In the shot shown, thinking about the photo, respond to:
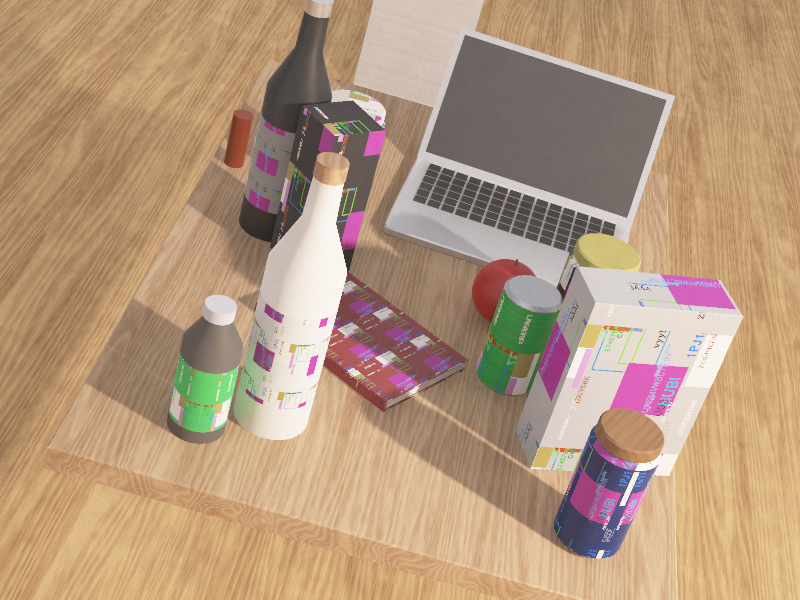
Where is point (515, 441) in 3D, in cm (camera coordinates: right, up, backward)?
(12.2, -14.9, -149.8)

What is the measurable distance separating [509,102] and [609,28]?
2747 millimetres

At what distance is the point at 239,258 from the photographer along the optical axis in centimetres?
165.3

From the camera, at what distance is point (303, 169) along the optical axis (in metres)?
1.600

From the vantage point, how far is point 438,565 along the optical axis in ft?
4.374

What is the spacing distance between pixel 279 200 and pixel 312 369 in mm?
350

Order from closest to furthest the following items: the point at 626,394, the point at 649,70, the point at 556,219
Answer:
1. the point at 626,394
2. the point at 556,219
3. the point at 649,70

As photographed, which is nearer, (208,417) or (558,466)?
(208,417)

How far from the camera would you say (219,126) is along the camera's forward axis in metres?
3.428

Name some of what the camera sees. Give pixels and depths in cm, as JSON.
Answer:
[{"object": "book", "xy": [385, 349], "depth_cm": 155.2}, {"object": "cylinder", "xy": [238, 138], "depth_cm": 179.2}]

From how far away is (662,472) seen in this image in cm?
150.7

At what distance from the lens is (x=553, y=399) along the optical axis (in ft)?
4.672

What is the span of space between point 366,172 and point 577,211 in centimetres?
42.1

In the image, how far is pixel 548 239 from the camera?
183.4 cm

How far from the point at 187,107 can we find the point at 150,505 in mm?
1390

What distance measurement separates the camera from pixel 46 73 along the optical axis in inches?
135.26

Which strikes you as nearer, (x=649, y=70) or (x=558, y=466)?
(x=558, y=466)

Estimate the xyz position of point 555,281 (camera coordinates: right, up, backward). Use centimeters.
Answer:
(19.2, 2.3, -175.6)
